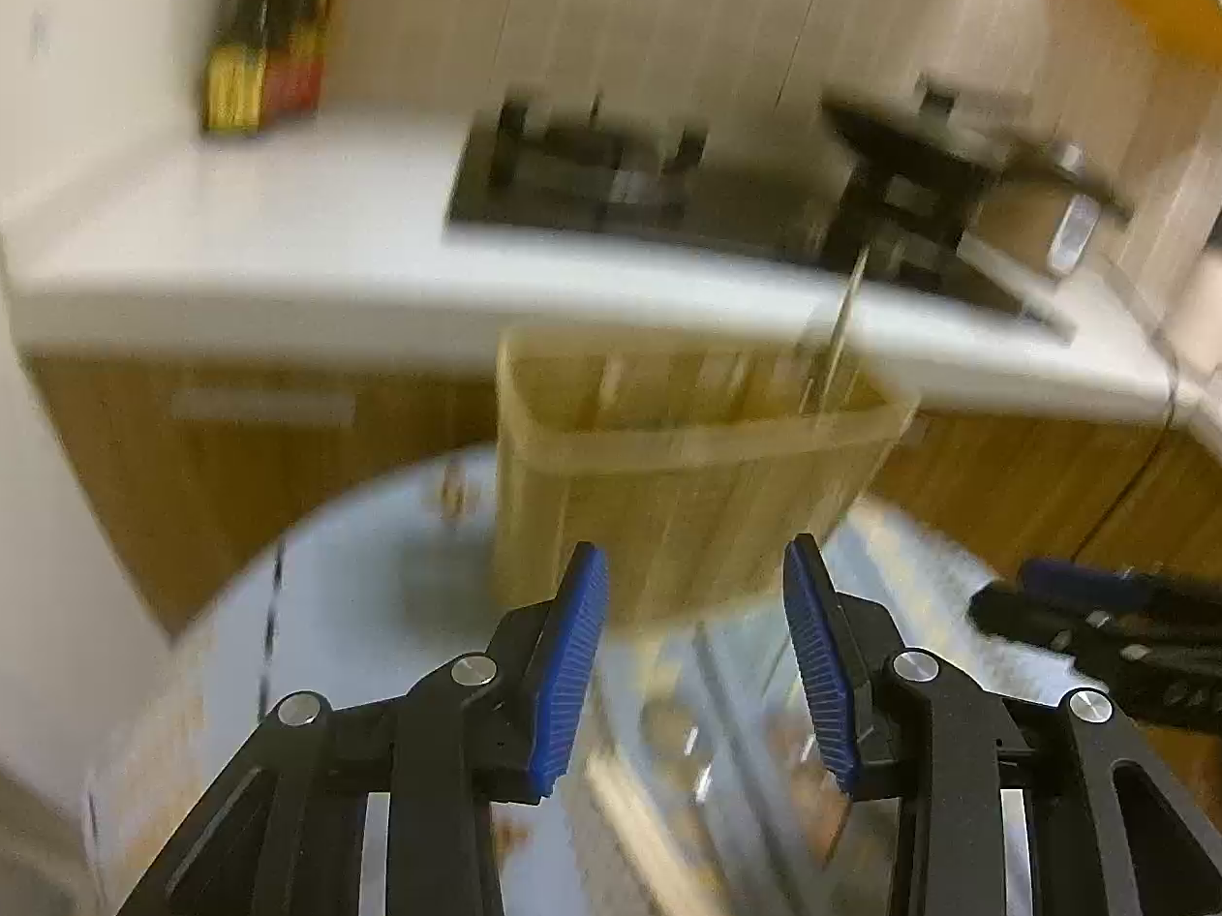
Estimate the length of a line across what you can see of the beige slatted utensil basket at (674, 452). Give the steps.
Physical span ~ 14.5 cm
Edges: (702, 613), (707, 337)
Span in the image = sqrt((707 - 702)**2 + (613 - 337)**2) = 276 px
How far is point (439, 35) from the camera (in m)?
0.655
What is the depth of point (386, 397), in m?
0.349
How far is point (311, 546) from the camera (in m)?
0.280
